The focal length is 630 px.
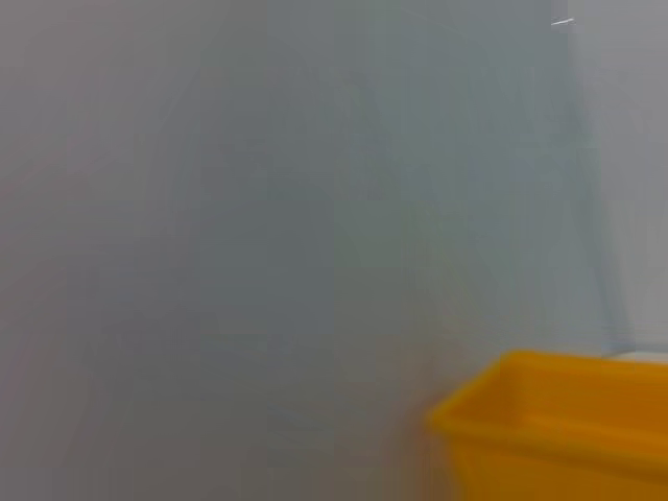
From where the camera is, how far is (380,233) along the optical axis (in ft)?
1.642

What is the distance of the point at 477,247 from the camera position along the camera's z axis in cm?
60.8

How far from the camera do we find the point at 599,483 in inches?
15.05

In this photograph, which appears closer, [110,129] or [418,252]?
[110,129]

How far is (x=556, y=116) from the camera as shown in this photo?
0.771 meters

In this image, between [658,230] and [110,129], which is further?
[658,230]

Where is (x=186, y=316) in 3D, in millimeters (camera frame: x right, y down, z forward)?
(-80, 37, 362)

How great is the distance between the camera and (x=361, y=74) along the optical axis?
1.631ft

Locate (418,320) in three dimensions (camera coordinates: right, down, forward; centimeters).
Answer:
(7.5, 5.7, 52.9)

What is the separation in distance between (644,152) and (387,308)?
1.441ft

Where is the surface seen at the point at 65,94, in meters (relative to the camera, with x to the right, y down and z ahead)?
(-0.131, -0.079, 0.320)

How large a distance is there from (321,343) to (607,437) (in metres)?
0.249

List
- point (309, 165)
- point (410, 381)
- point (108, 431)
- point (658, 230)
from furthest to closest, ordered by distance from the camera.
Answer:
point (658, 230) > point (410, 381) > point (309, 165) > point (108, 431)

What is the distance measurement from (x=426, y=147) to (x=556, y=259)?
0.278 meters

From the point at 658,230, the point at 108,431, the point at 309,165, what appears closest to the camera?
the point at 108,431

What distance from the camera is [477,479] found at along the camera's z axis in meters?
0.449

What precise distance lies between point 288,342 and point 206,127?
0.483ft

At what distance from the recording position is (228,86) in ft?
1.304

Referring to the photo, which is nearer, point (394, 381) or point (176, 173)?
point (176, 173)

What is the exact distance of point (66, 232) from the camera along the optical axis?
1.034ft

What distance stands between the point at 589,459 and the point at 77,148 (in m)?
0.336

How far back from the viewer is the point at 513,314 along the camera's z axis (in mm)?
650

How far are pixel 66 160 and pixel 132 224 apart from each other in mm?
46
